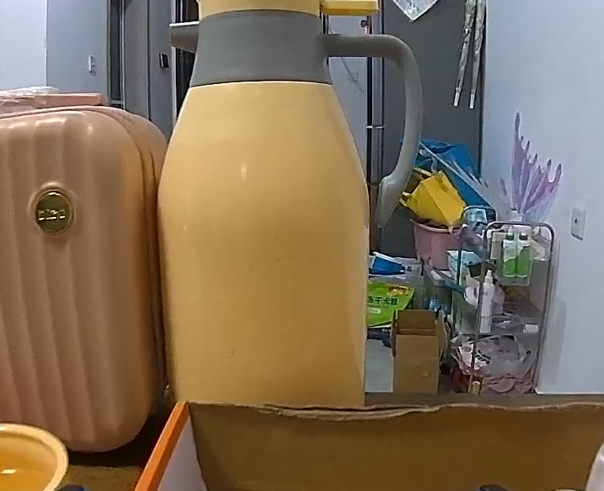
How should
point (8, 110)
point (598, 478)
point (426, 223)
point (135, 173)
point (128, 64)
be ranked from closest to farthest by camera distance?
point (598, 478) < point (135, 173) < point (8, 110) < point (426, 223) < point (128, 64)

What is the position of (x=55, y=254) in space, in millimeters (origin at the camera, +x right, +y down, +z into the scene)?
(-148, 2, 336)

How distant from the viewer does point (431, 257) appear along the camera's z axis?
2.607 meters

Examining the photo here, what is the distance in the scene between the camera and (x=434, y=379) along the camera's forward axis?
6.633 feet

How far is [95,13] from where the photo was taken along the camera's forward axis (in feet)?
9.634

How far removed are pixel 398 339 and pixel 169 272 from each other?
5.741ft

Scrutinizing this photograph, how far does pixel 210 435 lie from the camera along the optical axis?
326 millimetres

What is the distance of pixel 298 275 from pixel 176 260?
7.5cm

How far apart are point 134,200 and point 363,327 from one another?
0.570 feet

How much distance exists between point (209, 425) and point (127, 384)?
0.071 metres

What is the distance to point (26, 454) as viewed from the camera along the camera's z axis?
0.268m

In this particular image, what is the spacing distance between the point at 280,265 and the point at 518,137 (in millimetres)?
2161

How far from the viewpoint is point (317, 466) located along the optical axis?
0.330 metres

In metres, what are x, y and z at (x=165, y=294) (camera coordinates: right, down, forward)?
(-0.087, 0.030, 0.367)

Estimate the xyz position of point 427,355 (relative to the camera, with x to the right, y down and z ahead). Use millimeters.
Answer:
(446, 381, 2031)

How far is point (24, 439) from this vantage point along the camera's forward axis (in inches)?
10.59

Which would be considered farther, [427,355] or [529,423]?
[427,355]

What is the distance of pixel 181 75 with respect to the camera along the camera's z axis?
4572mm

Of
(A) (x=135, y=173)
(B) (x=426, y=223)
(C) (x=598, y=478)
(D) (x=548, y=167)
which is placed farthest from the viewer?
(B) (x=426, y=223)

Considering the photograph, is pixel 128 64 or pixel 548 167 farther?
pixel 128 64

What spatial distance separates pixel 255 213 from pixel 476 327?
1788 mm

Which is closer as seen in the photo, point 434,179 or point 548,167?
point 548,167

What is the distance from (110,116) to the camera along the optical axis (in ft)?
1.200
